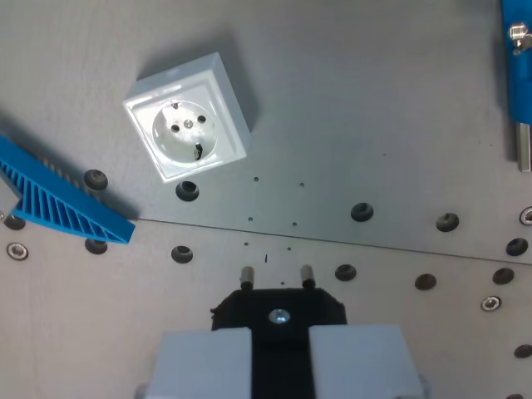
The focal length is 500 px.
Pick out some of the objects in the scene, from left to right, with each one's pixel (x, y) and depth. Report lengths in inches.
1. blue plastic bracket: [48, 200]; 14.5 in
2. white power socket: [189, 117]; 13.0 in

